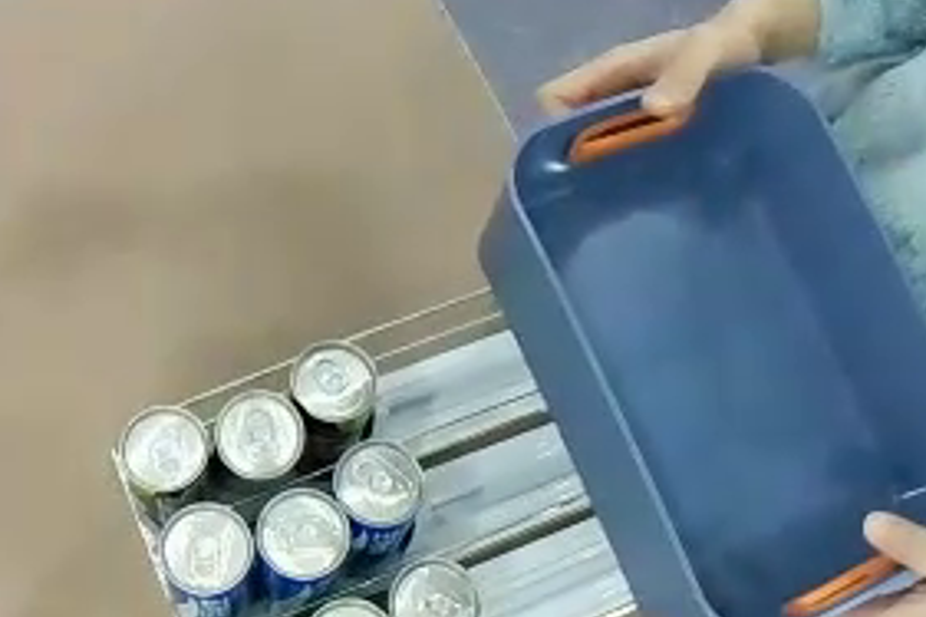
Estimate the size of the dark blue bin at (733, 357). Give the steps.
Real size ≈ 29.0 cm
Edges: (617, 102), (848, 606)
Size in the image = √((848 − 617)² + (606 − 102)²) = 554 px
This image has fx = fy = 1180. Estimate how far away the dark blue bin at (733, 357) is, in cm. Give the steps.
Depth = focal length × real size / size in the image = 1180 × 29.0 / 554 = 61.8 cm
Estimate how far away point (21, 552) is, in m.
0.759
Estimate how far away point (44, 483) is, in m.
0.775
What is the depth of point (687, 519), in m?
0.643
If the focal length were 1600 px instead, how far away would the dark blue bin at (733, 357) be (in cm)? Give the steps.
Depth = focal length × real size / size in the image = 1600 × 29.0 / 554 = 83.8 cm
